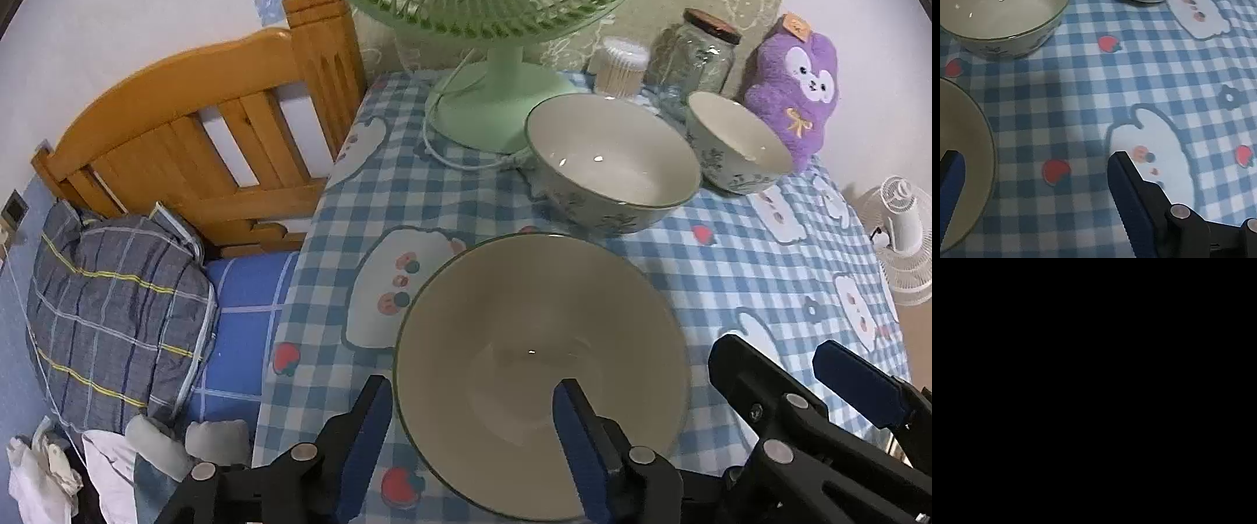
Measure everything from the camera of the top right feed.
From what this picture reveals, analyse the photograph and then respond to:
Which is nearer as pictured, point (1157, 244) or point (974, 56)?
point (1157, 244)

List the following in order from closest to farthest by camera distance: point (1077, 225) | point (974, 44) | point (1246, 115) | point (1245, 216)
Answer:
point (974, 44)
point (1077, 225)
point (1245, 216)
point (1246, 115)

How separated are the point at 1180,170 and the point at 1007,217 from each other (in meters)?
0.152

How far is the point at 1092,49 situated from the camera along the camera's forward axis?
274mm

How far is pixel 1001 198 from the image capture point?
21.0 centimetres

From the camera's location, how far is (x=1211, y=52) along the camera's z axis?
295mm

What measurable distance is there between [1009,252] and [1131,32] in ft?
0.808

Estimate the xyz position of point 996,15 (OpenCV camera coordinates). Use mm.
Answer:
(-100, -114, 247)

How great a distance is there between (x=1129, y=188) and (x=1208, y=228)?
34 mm

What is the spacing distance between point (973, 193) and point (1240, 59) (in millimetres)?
314

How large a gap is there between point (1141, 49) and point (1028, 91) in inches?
4.95

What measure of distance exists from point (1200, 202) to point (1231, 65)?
157 mm

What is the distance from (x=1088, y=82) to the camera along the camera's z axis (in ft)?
0.851

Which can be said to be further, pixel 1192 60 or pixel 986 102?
pixel 1192 60

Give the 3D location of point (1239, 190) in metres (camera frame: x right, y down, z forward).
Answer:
(0.139, 0.063, 0.241)

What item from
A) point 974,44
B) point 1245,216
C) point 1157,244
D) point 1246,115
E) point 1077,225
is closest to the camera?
point 1157,244

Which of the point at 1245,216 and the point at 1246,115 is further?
the point at 1246,115

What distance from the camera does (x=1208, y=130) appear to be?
259 millimetres

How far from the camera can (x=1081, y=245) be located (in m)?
0.206

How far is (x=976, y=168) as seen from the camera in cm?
15.8

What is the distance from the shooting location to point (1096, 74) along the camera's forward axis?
0.264m

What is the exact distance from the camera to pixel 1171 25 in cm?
30.4

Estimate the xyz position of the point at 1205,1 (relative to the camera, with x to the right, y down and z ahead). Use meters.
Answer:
(0.155, -0.162, 0.329)
